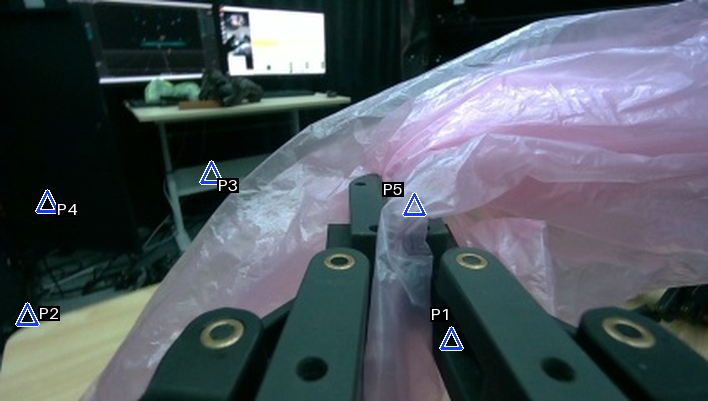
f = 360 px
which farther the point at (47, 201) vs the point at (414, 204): The point at (47, 201)
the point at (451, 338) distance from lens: 0.08 m
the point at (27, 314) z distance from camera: 1.31 m
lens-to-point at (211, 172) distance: 2.04 m
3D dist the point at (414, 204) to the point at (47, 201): 1.98 m
